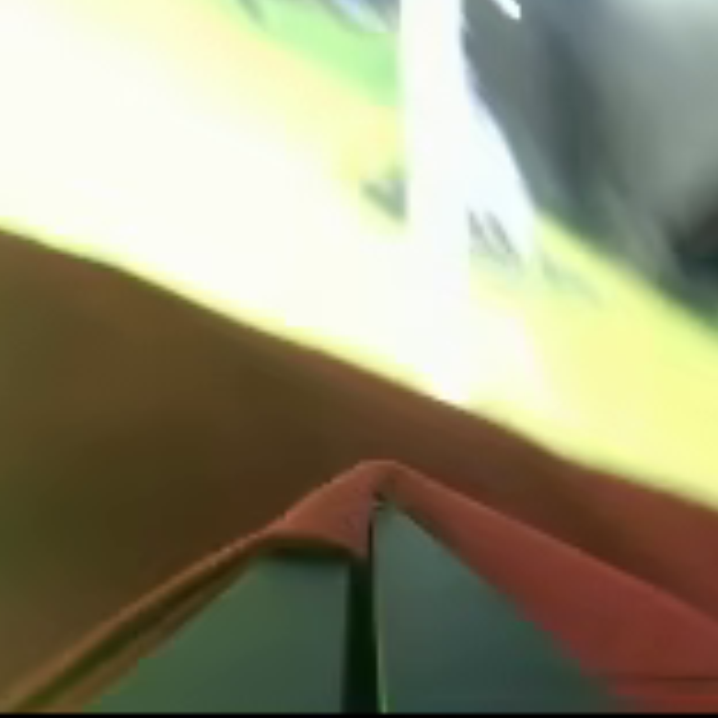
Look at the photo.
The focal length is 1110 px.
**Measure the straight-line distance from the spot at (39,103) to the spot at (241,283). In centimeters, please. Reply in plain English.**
A straight line from the spot at (39,103) to the spot at (241,283) would be 7.6 cm long.

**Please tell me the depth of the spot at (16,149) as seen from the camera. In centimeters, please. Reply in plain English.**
Seen from the camera, the spot at (16,149) lies at a depth of 29.1 cm.

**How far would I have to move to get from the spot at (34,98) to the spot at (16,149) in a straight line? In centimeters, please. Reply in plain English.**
The vector from the spot at (34,98) to the spot at (16,149) has a length of 1.8 cm.

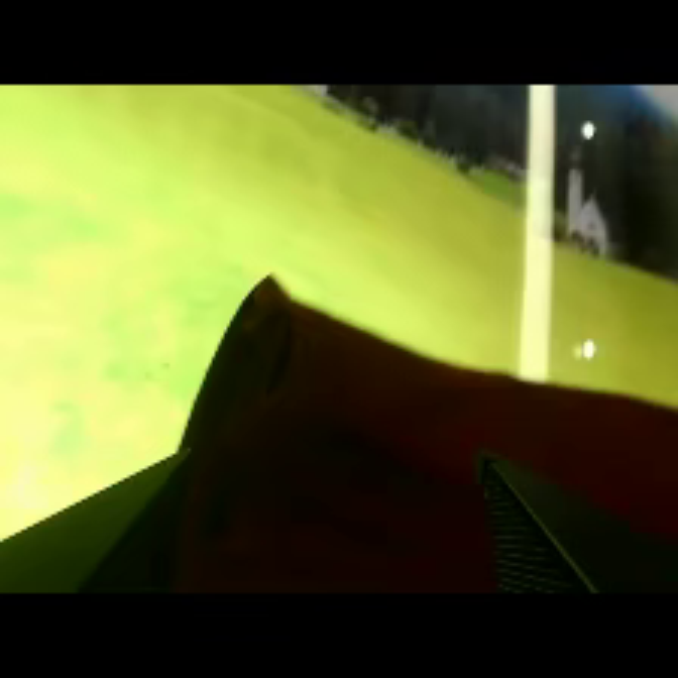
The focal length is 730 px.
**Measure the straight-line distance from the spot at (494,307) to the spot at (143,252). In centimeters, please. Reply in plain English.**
A straight line from the spot at (494,307) to the spot at (143,252) would be 19.3 cm long.

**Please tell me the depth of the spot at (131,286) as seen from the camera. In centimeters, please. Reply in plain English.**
Seen from the camera, the spot at (131,286) lies at a depth of 29.8 cm.

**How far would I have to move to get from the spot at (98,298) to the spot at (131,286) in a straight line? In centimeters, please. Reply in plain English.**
The vector from the spot at (98,298) to the spot at (131,286) has a length of 1.5 cm.

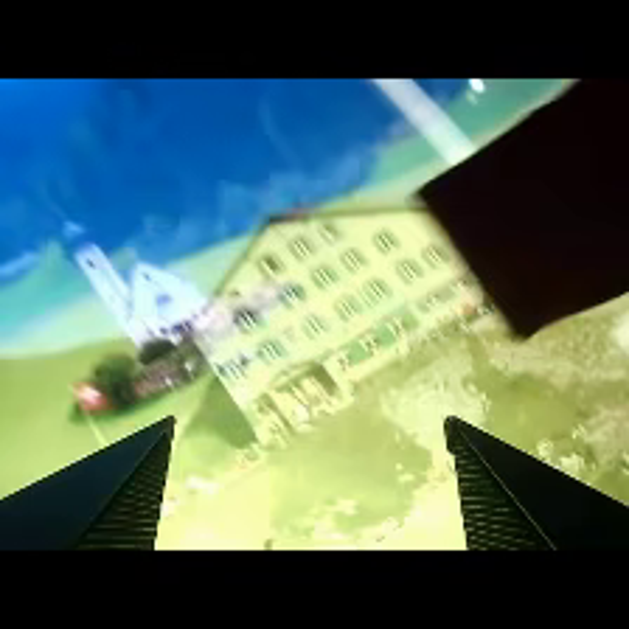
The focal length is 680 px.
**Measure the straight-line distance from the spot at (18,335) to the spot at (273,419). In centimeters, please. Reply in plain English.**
A straight line from the spot at (18,335) to the spot at (273,419) would be 19.6 cm long.

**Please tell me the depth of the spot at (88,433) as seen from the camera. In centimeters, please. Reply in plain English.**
Seen from the camera, the spot at (88,433) lies at a depth of 46.1 cm.

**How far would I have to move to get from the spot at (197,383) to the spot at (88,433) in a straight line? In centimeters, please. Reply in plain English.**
The vector from the spot at (197,383) to the spot at (88,433) has a length of 8.2 cm.

